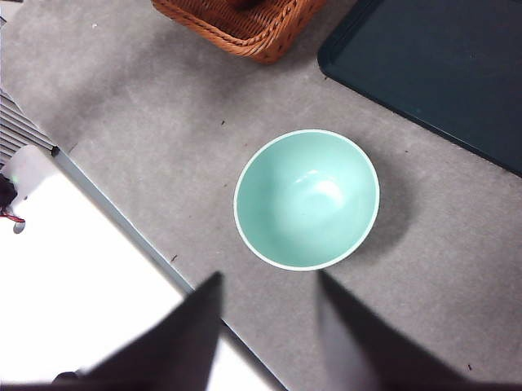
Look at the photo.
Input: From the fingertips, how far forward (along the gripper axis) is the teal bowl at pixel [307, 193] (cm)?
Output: Roughly 22.3 cm.
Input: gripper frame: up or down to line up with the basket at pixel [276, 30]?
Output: Up.
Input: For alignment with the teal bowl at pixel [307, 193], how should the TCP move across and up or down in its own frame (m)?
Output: 0.037 m to the right / 0.054 m down.
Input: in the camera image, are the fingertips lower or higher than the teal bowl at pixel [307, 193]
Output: Lower.
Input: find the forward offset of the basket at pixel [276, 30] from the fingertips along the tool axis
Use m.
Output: Roughly 0.279 m.
